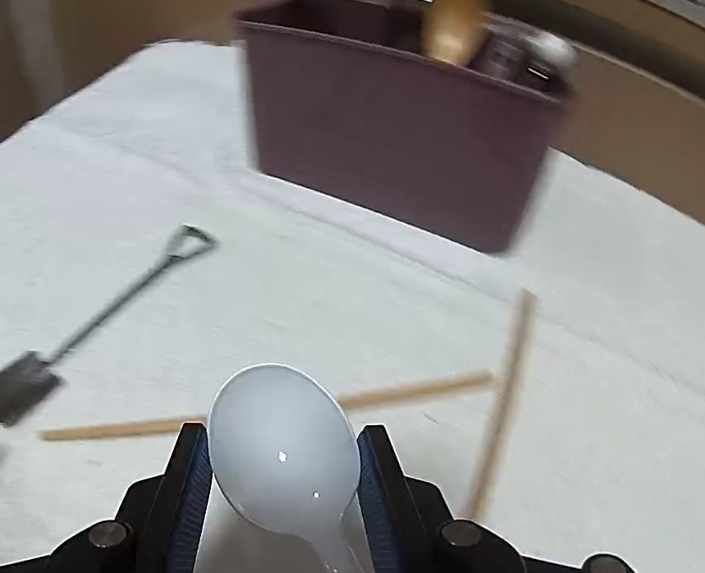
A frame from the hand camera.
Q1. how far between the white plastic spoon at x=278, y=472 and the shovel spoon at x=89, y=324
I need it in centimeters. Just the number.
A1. 16.2

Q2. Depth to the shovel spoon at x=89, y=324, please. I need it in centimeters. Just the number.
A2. 23.1

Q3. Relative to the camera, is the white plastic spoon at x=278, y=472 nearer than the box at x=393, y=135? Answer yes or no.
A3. Yes.

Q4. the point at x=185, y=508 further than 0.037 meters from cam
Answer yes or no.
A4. Yes.

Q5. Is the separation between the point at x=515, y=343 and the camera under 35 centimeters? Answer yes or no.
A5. Yes.

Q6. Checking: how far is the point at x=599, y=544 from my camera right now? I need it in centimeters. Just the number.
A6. 17.8

